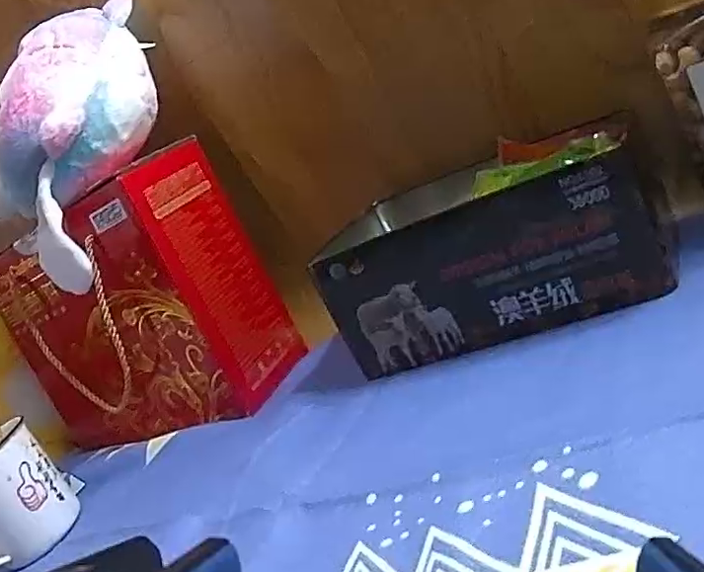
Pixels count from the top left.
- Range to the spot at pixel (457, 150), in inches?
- 18.5 in
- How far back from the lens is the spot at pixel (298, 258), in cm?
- 54.4 cm
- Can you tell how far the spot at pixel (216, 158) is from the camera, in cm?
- 52.8 cm
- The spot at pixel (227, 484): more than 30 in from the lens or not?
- No
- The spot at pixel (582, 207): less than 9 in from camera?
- No
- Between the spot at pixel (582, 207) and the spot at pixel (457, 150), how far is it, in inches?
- 5.7 in
